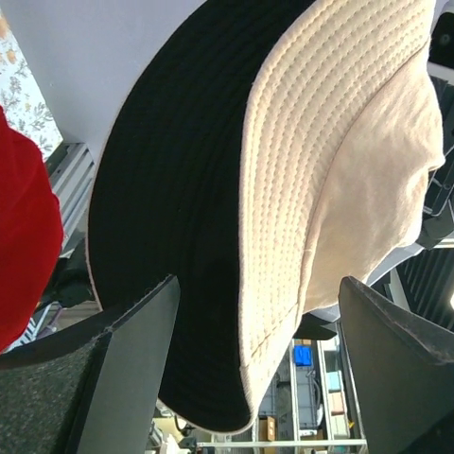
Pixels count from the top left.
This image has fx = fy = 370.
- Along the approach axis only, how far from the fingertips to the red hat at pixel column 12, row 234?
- 4.2 cm
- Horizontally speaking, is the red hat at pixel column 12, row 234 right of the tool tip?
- no
